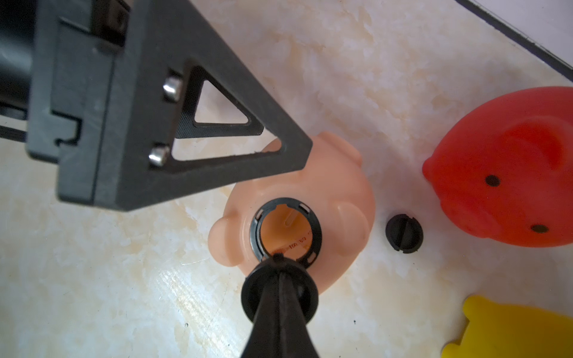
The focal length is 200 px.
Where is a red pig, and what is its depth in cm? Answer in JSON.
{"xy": [508, 174], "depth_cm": 13.1}
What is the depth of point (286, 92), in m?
0.242
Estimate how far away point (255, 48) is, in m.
0.254
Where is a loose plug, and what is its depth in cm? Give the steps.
Pixel: (404, 233)
Opposite edges: (389, 241), (420, 225)
Size in the image = √((420 - 389)² + (241 - 225)²) = 35 px
Actual size ≈ 3.5 cm
Depth = focal length × actual size / size in the image = 200 × 3.5 / 35 = 20.0 cm
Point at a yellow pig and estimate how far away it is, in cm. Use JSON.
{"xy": [511, 328], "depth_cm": 14.9}
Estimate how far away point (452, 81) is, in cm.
23.5
